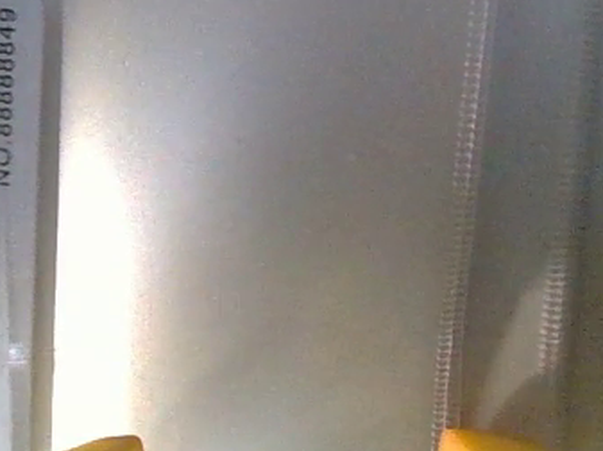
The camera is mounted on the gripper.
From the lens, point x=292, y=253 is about 0.09 metres away.
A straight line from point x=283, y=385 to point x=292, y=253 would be 0.02 metres long.
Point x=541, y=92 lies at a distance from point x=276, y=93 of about 0.03 metres.
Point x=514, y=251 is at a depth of 0.09 metres.
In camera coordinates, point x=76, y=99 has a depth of 0.09 metres.
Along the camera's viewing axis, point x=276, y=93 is 0.08 metres out.
